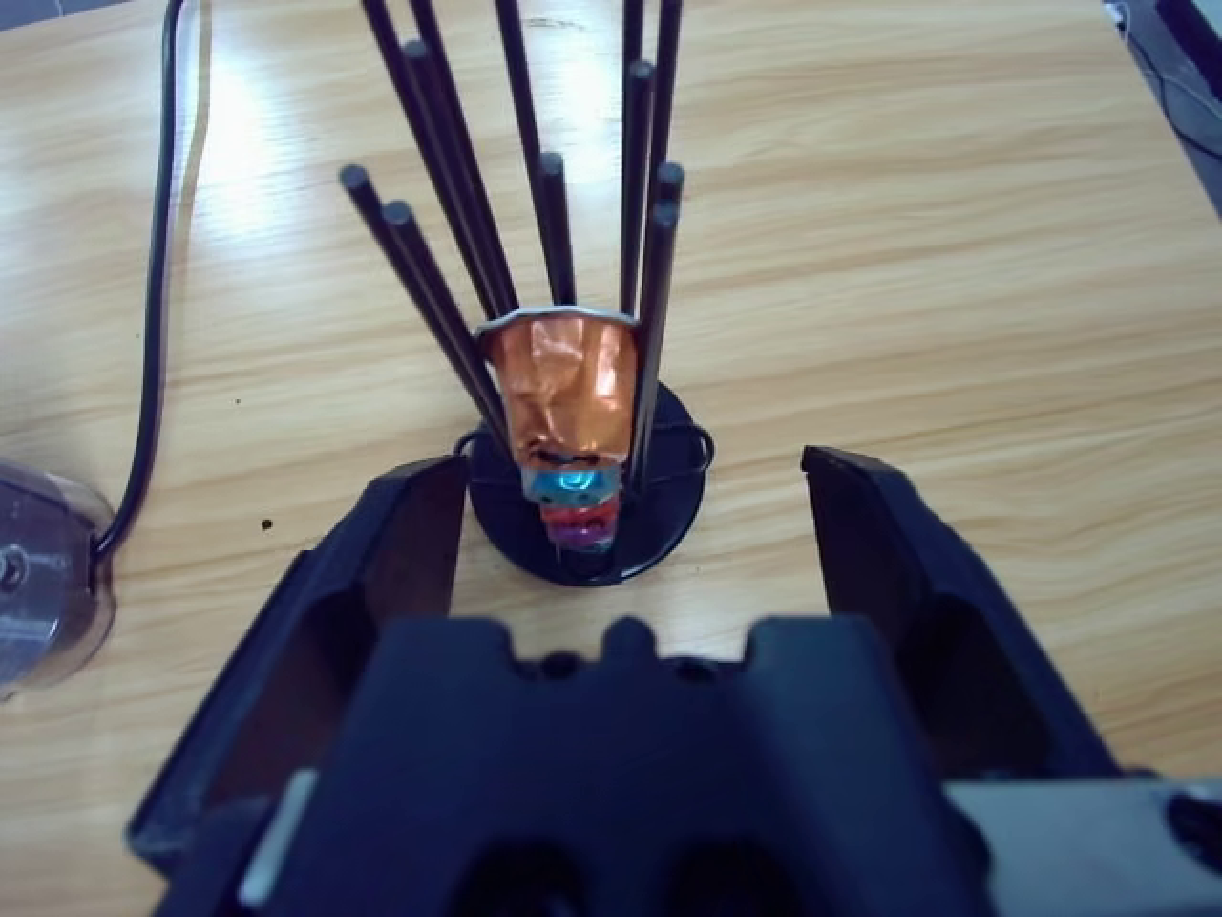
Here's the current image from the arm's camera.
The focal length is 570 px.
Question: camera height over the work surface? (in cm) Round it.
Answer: 26cm

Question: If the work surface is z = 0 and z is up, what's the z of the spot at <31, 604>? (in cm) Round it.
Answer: 4cm

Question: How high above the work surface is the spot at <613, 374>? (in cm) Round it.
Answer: 16cm

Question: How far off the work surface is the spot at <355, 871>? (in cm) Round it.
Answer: 22cm

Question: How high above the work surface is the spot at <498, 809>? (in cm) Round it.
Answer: 21cm

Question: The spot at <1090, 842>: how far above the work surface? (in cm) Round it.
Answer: 21cm

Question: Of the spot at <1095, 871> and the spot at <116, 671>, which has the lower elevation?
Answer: The spot at <116, 671>

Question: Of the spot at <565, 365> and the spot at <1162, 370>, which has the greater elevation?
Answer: The spot at <565, 365>

